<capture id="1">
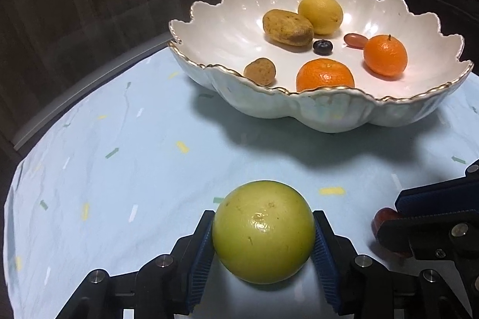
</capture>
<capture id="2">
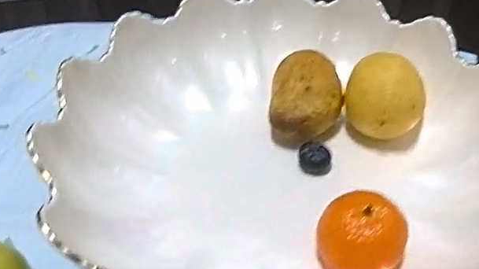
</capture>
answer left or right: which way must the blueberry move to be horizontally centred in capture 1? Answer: left
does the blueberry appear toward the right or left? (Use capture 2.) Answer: right
